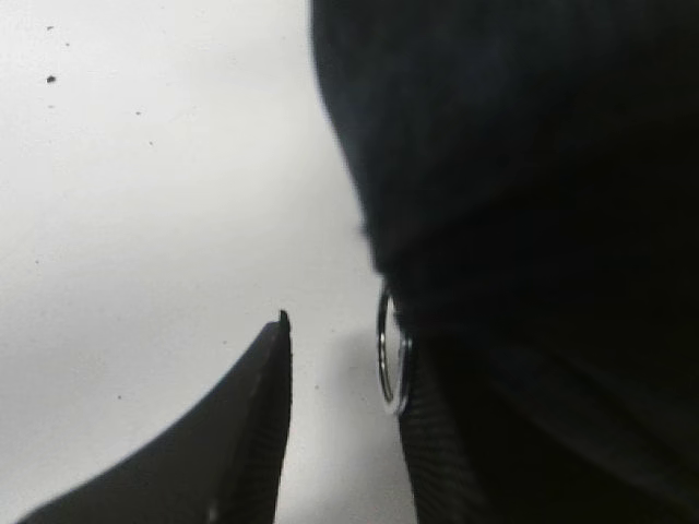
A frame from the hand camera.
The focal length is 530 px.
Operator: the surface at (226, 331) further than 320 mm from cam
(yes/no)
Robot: No
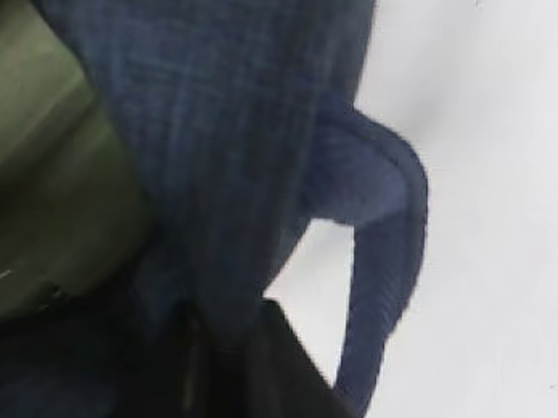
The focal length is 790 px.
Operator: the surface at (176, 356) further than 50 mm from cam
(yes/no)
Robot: Yes
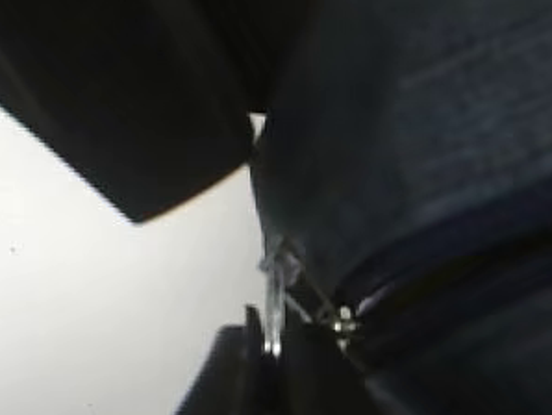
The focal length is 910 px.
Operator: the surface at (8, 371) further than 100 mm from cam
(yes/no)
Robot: Yes
